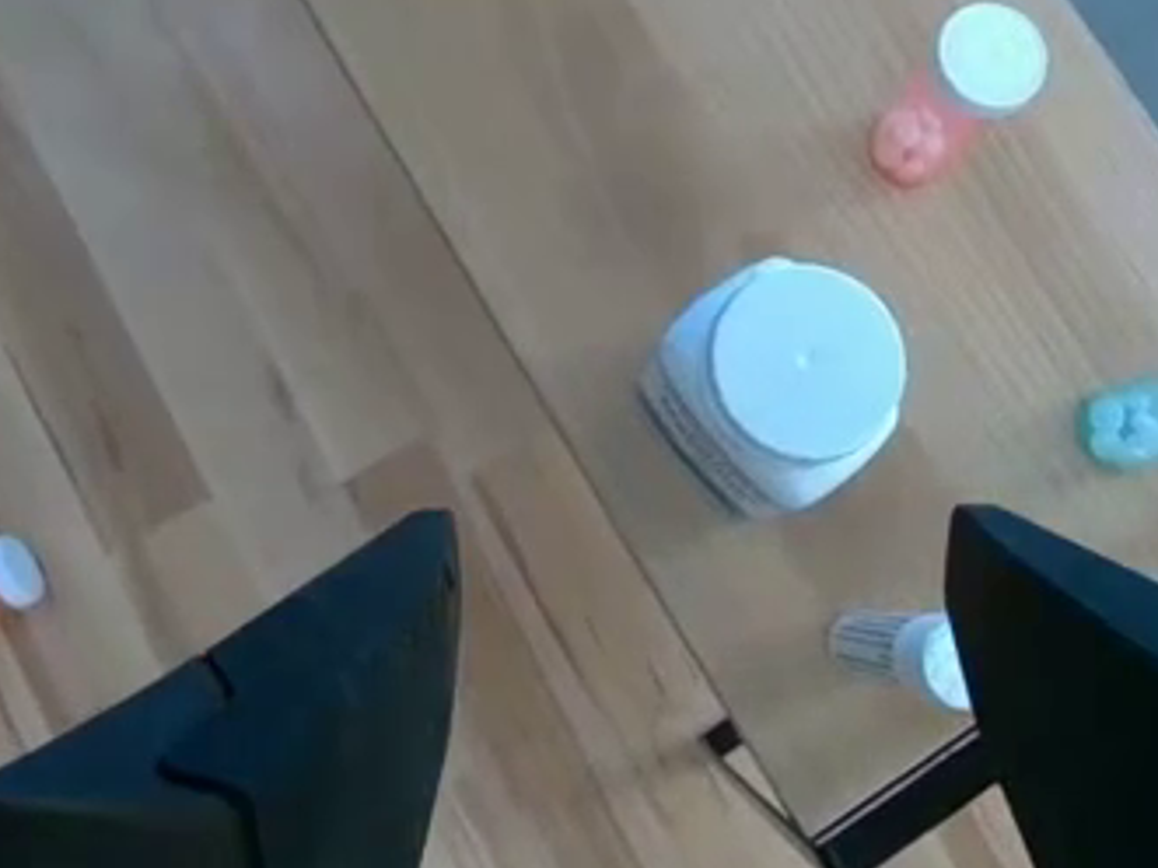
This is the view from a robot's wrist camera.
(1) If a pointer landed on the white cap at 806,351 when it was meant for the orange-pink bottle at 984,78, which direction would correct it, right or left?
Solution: Right.
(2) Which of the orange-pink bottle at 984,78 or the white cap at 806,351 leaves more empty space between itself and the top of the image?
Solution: The white cap.
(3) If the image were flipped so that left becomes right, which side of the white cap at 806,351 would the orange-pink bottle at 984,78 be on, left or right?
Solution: Left.
